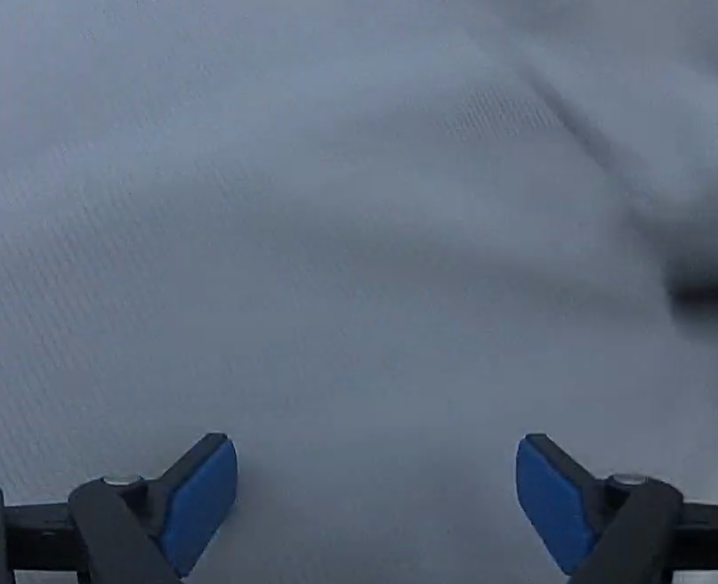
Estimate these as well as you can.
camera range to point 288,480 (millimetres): 173
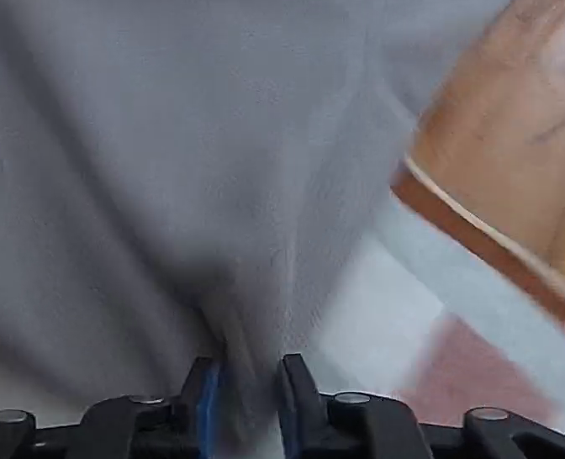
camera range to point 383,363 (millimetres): 242
